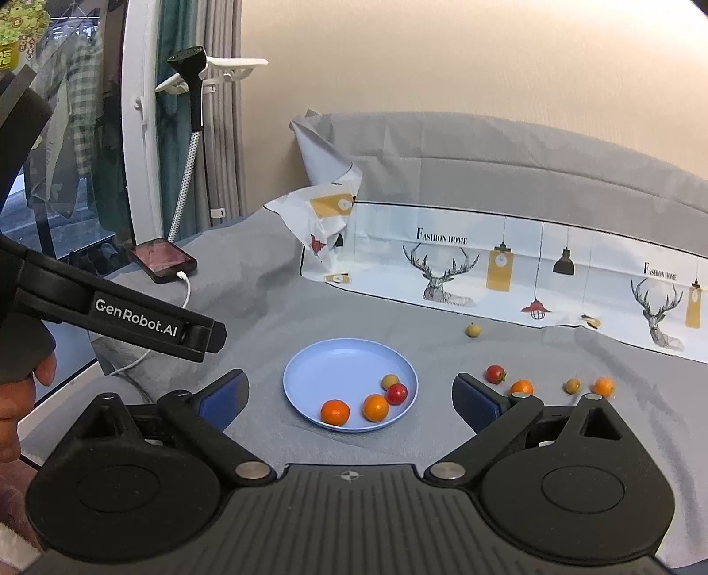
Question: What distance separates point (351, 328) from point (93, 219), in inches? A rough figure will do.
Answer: 91 inches

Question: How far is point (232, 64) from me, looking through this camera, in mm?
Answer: 687 millimeters

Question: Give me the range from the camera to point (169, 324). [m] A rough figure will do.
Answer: 0.13 meters

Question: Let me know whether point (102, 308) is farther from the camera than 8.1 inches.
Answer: no

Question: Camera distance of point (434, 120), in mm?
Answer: 724 millimeters

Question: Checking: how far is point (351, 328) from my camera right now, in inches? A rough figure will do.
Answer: 25 inches

